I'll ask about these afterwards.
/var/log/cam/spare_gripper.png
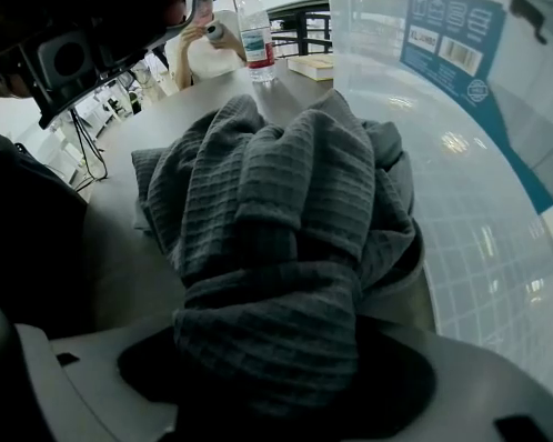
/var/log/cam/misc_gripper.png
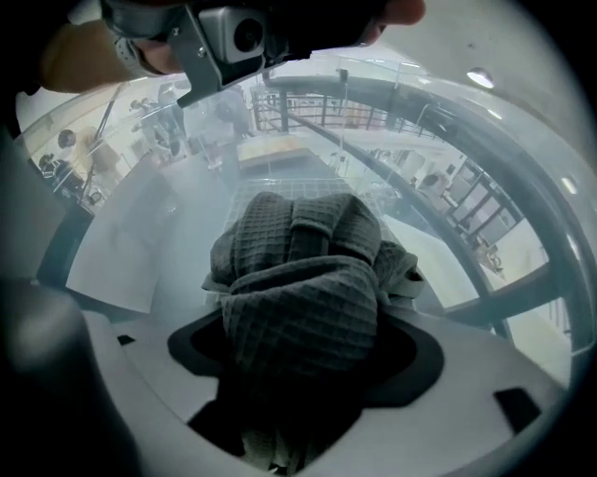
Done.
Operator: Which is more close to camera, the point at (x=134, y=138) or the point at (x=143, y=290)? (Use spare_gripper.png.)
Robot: the point at (x=143, y=290)
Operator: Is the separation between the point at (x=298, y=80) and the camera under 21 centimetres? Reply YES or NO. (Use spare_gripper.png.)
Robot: NO
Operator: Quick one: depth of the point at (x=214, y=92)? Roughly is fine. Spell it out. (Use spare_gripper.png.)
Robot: thirty-five centimetres
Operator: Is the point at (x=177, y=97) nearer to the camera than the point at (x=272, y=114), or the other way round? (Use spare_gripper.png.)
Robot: the point at (x=272, y=114)
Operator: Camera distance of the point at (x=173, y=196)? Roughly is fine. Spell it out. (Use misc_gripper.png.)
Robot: thirty-six centimetres
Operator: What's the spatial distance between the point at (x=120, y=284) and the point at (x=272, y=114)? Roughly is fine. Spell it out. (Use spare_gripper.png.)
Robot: thirty-two centimetres
